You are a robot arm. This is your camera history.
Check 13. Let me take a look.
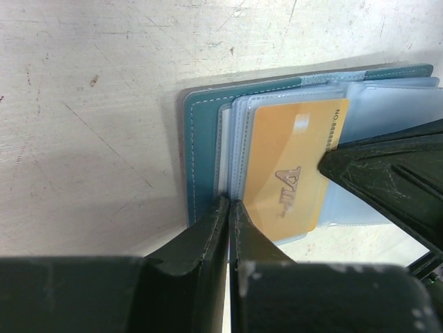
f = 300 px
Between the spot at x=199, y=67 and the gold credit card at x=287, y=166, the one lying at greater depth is the gold credit card at x=287, y=166.
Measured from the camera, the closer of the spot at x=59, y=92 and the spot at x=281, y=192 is the spot at x=59, y=92.
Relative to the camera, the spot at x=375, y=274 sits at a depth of 3.1 centimeters.
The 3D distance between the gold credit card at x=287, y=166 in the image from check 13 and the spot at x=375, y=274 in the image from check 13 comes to 12.2 centimeters.
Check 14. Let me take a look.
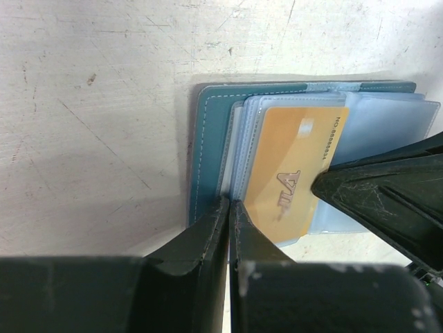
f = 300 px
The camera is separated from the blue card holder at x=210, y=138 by 13.3 centimeters.
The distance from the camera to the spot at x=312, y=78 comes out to 15.3 centimeters.
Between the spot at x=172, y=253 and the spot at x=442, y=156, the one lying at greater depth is the spot at x=442, y=156.
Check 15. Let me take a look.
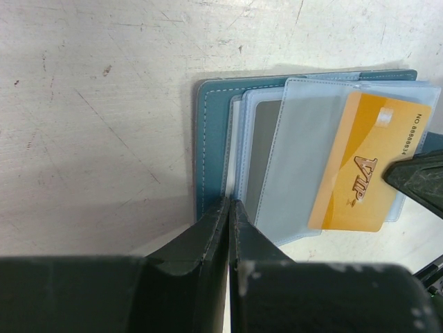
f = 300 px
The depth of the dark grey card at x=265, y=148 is 14.4 centimeters.
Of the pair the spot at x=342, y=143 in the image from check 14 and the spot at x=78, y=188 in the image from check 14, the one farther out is the spot at x=342, y=143 in the image from check 14.
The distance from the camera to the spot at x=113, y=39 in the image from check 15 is 10.3 centimeters.
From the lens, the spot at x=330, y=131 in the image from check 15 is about 15.8 centimeters away.
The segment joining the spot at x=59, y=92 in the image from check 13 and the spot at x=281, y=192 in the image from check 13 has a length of 10.9 centimeters.
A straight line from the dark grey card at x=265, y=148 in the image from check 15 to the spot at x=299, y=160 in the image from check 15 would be 2.4 centimeters long.
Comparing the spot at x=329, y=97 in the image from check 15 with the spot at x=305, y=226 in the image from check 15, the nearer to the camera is the spot at x=329, y=97 in the image from check 15.
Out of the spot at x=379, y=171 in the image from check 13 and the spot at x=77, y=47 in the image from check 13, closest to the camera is the spot at x=77, y=47 in the image from check 13.
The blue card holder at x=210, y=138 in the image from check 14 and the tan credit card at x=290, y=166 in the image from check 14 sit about 4.7 centimeters from each other.
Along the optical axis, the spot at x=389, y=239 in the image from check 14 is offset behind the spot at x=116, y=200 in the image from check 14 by 3.1 centimeters.
